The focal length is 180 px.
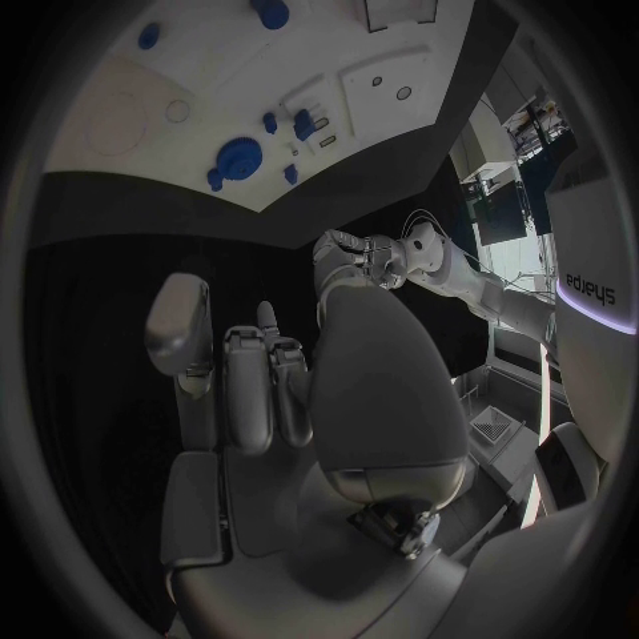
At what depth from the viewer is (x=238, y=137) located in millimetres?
163

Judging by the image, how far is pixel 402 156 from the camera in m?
0.309

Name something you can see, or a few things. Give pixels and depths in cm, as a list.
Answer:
- blue gear [240,156]: 17.9 cm

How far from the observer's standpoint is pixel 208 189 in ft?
0.719

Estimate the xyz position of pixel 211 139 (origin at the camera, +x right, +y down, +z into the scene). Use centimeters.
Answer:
(-12.0, -16.7, 14.5)

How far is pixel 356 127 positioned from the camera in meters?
0.202

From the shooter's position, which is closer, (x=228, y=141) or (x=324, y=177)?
(x=228, y=141)

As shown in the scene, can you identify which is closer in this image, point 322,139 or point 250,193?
point 322,139

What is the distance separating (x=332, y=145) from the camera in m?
0.229

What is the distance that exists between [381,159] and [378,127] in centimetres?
11.1

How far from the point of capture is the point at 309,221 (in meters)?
0.542

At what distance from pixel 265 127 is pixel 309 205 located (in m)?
0.286

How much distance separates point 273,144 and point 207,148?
0.090 meters

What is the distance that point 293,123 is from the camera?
173mm

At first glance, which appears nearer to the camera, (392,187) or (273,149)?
(273,149)

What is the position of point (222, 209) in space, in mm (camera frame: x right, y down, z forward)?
(-178, -169, 293)

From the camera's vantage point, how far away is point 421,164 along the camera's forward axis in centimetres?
35.1

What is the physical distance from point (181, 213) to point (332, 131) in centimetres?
26.4
